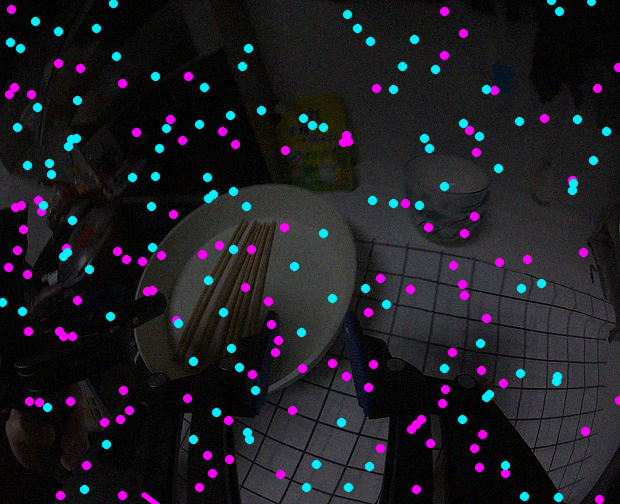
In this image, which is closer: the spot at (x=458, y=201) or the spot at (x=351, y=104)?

The spot at (x=458, y=201)

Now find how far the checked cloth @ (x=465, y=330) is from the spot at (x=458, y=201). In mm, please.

149 mm

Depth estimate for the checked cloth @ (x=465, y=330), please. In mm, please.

233 mm

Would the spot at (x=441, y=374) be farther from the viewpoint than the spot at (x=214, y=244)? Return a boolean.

False

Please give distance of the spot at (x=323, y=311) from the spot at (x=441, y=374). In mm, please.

155 mm

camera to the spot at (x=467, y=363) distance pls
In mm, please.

211 mm

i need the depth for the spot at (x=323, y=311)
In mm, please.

264 mm

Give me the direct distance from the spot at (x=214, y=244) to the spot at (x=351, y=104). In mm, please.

313 mm

